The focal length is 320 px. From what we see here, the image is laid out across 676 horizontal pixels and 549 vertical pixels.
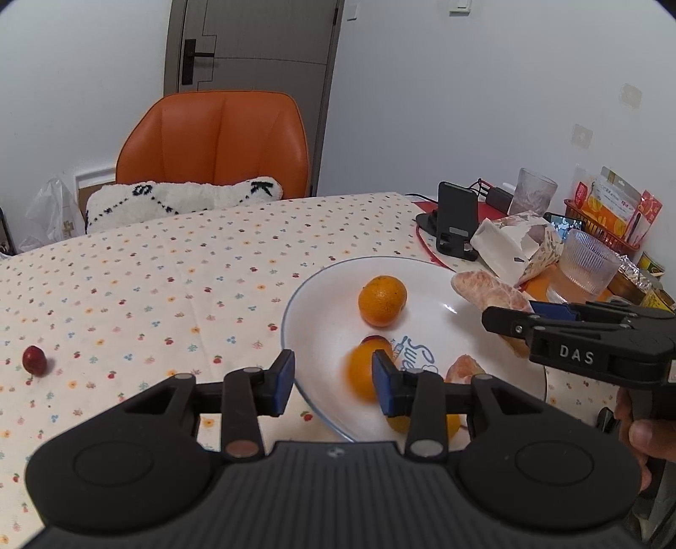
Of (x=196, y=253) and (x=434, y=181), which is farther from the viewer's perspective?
(x=434, y=181)

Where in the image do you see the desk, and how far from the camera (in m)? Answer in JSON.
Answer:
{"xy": [169, 275], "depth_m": 0.293}

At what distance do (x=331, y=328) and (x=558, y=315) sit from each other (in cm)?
18.1

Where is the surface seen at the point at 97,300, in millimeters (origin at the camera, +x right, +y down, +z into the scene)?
(-235, 18, 246)

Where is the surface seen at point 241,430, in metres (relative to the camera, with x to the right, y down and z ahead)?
(-0.023, 0.036, 0.068)

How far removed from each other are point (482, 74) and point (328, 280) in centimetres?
96.2

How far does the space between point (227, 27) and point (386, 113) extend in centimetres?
89.3

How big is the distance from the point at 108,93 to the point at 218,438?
1.60m

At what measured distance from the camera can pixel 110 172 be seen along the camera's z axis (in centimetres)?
118.8

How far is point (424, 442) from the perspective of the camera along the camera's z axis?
0.206 ft

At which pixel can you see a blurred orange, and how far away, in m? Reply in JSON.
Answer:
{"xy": [360, 372], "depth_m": 0.205}

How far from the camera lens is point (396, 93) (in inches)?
44.36

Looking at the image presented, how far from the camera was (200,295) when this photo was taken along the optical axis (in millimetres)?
277

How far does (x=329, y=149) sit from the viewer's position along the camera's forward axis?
1664 millimetres

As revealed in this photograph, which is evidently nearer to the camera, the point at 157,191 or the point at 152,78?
the point at 157,191

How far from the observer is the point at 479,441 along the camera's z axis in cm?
5.8

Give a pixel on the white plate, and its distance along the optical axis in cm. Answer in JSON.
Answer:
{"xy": [321, 304], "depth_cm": 25.1}

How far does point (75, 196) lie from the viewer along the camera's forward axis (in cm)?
109.1

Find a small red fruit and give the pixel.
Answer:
[34,359]

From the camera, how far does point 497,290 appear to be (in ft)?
0.72

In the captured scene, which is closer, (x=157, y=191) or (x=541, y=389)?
(x=541, y=389)
